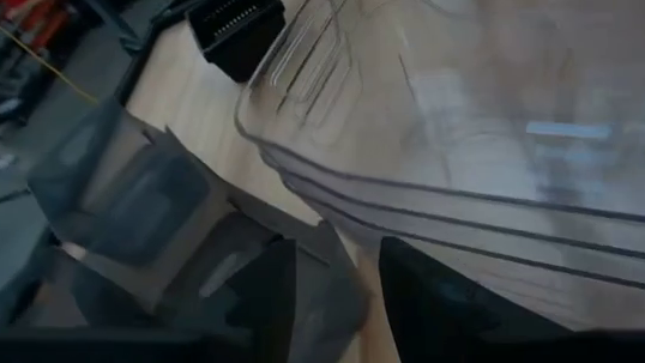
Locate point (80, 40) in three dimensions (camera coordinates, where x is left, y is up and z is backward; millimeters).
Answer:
(2593, 1518, -4067)

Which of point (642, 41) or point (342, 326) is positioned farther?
point (642, 41)

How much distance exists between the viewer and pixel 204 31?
541 millimetres

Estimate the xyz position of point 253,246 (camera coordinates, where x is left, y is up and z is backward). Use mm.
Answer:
(60, -56, -334)

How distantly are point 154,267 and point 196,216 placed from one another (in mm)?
60

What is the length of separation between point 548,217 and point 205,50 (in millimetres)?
396

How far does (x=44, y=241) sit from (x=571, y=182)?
55.4 centimetres

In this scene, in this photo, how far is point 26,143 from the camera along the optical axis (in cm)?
309.9

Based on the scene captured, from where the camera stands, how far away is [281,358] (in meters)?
0.084

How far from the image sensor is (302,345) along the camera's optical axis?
266mm

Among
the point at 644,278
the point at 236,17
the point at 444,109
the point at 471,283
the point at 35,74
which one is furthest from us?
the point at 35,74

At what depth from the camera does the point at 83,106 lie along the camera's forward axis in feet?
9.968

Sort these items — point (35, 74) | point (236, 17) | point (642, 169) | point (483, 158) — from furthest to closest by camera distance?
1. point (35, 74)
2. point (236, 17)
3. point (483, 158)
4. point (642, 169)

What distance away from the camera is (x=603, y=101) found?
0.982 feet

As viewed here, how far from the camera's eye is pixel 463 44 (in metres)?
0.408

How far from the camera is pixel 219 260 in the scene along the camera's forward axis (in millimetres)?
340

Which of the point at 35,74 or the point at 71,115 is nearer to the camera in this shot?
the point at 71,115

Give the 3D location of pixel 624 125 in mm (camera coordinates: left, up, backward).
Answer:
(-213, 40, -281)

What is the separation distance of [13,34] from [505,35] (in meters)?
4.721

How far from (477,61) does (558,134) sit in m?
0.123

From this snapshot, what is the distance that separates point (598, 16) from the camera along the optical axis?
1.154ft

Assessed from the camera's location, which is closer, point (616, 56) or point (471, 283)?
point (471, 283)

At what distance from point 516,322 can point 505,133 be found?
0.959 feet
